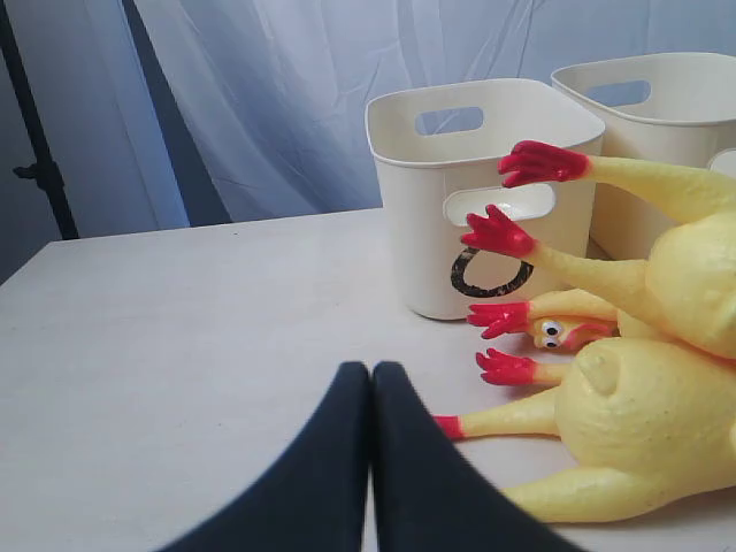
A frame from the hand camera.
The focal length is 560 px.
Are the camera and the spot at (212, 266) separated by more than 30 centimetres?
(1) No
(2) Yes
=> (2) Yes
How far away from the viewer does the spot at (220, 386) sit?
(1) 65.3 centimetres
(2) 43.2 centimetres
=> (2) 43.2 centimetres
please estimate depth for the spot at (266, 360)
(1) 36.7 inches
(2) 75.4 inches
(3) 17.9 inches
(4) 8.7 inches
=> (3) 17.9 inches
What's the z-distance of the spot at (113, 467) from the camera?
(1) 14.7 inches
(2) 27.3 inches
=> (1) 14.7 inches
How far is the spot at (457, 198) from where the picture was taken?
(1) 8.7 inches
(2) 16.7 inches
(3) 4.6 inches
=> (2) 16.7 inches
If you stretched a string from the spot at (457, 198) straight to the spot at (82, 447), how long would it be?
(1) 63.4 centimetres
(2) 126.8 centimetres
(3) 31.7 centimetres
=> (3) 31.7 centimetres
